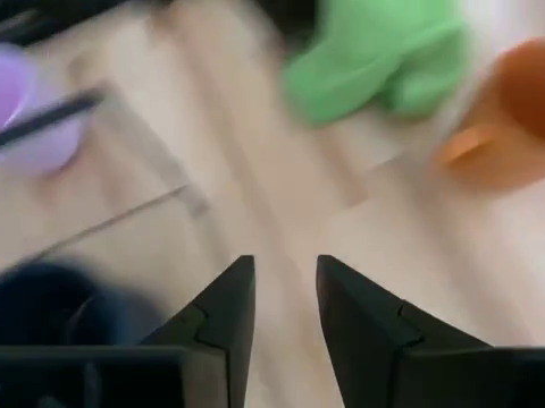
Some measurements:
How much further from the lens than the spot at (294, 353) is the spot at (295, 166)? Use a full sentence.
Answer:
The spot at (295, 166) is farther from the camera than the spot at (294, 353) by 49 millimeters.
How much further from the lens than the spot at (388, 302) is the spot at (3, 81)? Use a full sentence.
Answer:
The spot at (3, 81) is farther from the camera than the spot at (388, 302) by 239 millimeters.
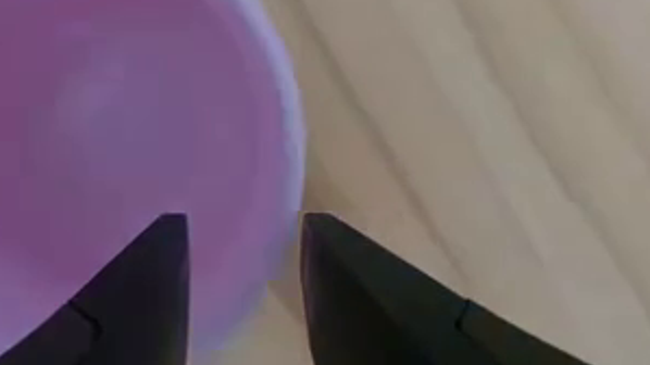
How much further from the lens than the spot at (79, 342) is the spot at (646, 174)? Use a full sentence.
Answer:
The spot at (646, 174) is farther from the camera than the spot at (79, 342) by 159 millimeters.
